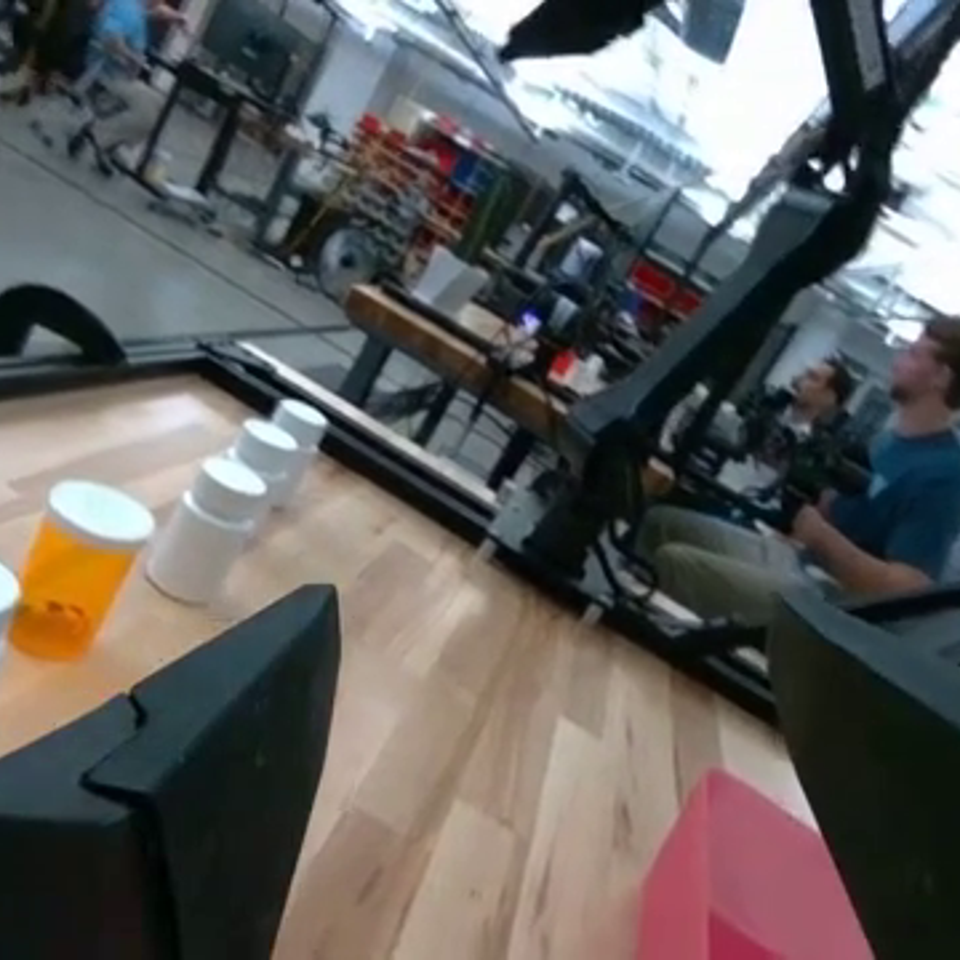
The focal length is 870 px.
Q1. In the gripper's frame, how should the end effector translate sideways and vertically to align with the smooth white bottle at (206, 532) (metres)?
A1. left by 0.16 metres and down by 0.12 metres

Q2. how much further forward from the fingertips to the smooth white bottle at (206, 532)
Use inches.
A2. ~12 inches

